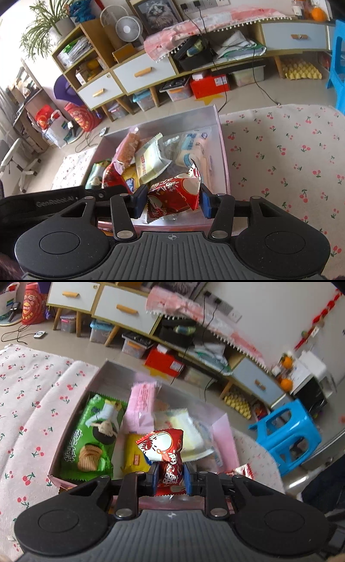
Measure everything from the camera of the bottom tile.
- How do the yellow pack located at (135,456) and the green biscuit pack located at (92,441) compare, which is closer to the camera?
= green biscuit pack
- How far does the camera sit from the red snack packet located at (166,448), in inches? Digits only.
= 5.7
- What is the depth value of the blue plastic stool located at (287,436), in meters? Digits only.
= 0.764
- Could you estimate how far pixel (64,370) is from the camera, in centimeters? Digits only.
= 22.9
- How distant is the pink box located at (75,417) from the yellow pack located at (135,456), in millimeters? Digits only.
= 84
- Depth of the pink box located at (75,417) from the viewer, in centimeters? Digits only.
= 15.4
